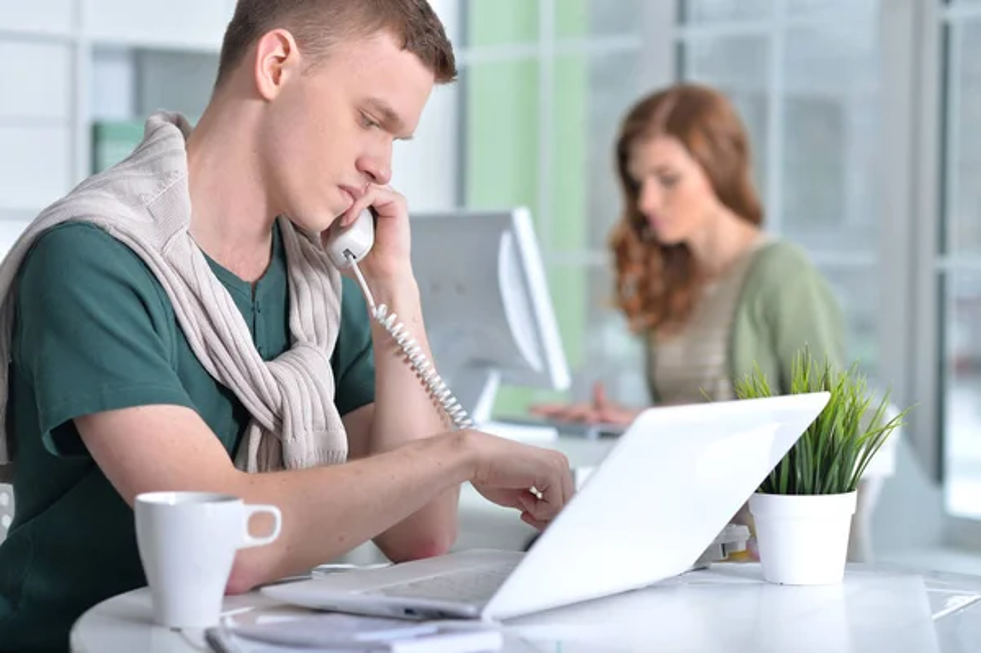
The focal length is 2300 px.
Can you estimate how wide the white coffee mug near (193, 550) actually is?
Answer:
0.07 meters
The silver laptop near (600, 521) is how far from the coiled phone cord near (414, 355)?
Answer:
0.52 meters
